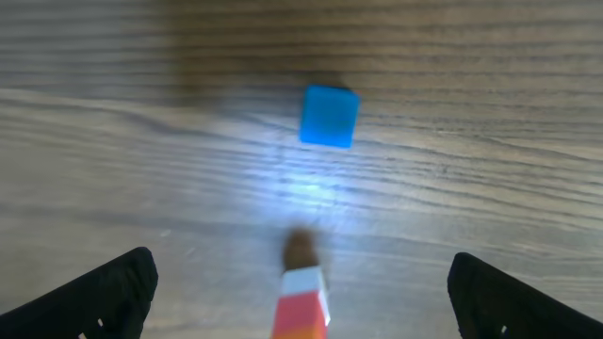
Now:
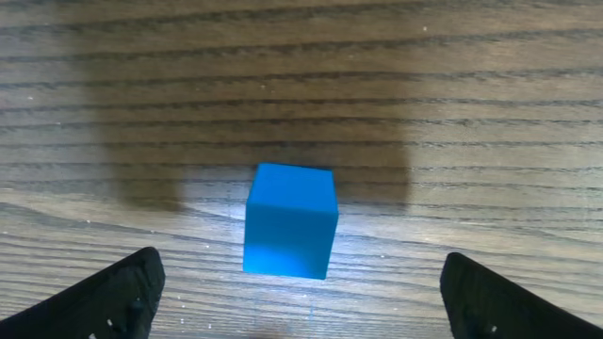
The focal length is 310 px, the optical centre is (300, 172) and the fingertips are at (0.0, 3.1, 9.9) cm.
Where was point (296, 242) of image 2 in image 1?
[332, 121]
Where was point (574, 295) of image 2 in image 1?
[519, 192]
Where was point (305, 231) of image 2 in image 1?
[339, 113]
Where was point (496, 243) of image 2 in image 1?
[462, 148]
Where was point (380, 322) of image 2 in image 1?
[384, 217]
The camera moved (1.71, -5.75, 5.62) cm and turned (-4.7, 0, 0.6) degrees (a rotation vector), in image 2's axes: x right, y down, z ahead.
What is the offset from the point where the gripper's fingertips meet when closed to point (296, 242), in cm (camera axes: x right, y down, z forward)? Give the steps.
Match in image 1: (332, 121)
Lens distortion: small
Corrected for the turn = (332, 121) rotated by (4.7, 0, -0.6) degrees = (332, 94)
Disparity in y = 94 - 242 = -148 px
Pixels from centre = 94 - 172 = -78 px
Depth = (focal length * move down - pixels from centre * move ahead) / disparity = (310 * (-5.75) - (-78) * 5.62) / (-148) = (-1782.5 - (-438.36)) / (-148) = -1344.14 / (-148) = 9.1 cm
Right of the camera = (x - centre x) * depth / focal length = (296 - 300) * 9.1 / 310 = -0.1 cm
Down from the camera = (y - centre y) * depth / focal length = (242 - 172) * 9.1 / 310 = 2.1 cm
From the fingertips = (right, down, depth) - fingertips = (-0.1, 2.1, 9.1) - (0.0, 3.1, 9.9) = (-0.1, -1.0, -0.8) cm
Between the fingers? maybe
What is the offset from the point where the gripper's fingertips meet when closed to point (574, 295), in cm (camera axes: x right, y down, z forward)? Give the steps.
Match in image 1: (519, 192)
Lens distortion: small
Corrected for the turn = (519, 192) rotated by (4.7, 0, -0.6) degrees = (519, 164)
Disparity in y = 164 - 295 = -131 px
Pixels from centre = 164 - 172 = -8 px
Depth = (focal length * move down - pixels from centre * move ahead) / disparity = (310 * (-5.75) - (-8) * 5.62) / (-131) = (-1782.5 - (-44.96)) / (-131) = -1737.54 / (-131) = 13.3 cm
Right of the camera = (x - centre x) * depth / focal length = (574 - 300) * 13.3 / 310 = 11.8 cm
Down from the camera = (y - centre y) * depth / focal length = (295 - 172) * 13.3 / 310 = 5.3 cm
From the fingertips = (right, down, depth) - fingertips = (11.8, 5.3, 13.3) - (0.0, 3.1, 9.9) = (11.8, 2.2, 3.4) cm
Between the fingers? no
